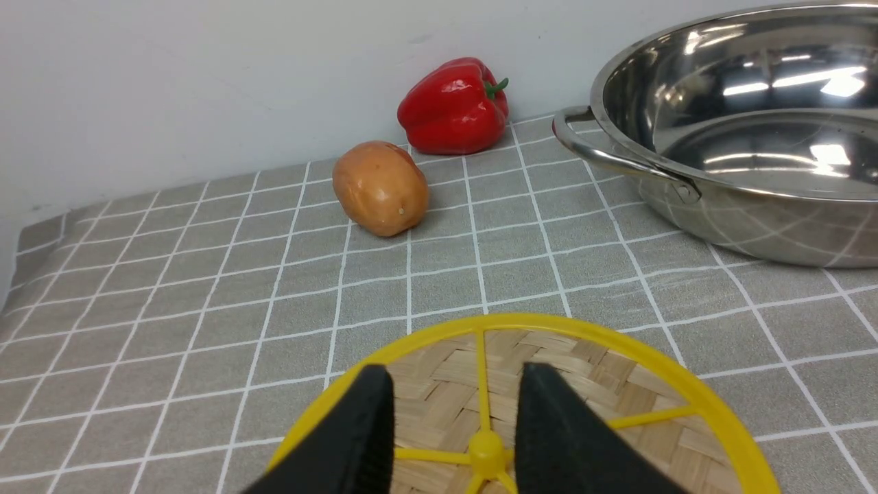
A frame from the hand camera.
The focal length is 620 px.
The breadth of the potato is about 6 cm.
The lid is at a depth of 29 cm.
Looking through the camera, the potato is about 39 cm away.
